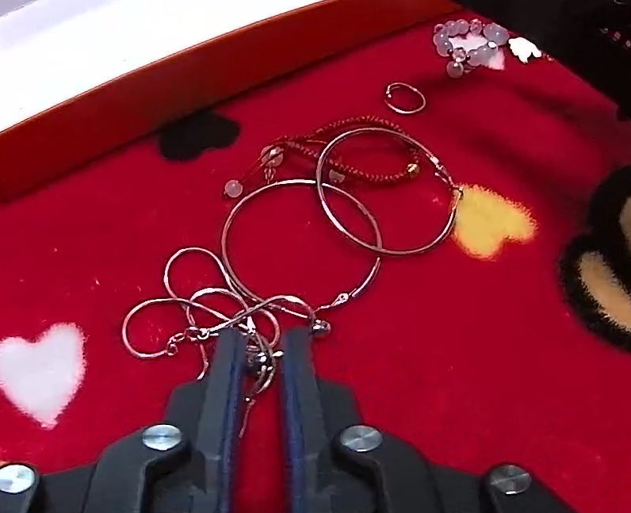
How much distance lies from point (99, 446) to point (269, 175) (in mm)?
102

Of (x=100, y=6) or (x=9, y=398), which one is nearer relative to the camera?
(x=9, y=398)

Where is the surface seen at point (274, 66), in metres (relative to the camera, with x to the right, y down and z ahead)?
(-0.016, -0.077, 0.187)

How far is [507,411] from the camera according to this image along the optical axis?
12.2cm

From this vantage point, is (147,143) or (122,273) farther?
(147,143)

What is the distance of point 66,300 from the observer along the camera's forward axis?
0.135 m

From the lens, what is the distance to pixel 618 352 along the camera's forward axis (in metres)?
0.131

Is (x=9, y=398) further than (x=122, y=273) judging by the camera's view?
No

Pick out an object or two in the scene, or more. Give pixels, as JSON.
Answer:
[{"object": "silver chain", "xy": [218, 313]}]

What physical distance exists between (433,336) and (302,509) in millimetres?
75

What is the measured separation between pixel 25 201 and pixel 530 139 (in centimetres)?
19.7

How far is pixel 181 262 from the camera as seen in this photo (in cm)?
14.5

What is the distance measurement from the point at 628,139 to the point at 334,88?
137 mm

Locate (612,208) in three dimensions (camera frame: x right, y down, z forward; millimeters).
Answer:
(115, -16, 163)

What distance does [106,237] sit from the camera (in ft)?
0.488

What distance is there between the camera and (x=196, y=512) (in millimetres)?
67

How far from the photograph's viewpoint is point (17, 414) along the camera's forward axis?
0.372 ft

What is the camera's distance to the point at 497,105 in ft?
0.633
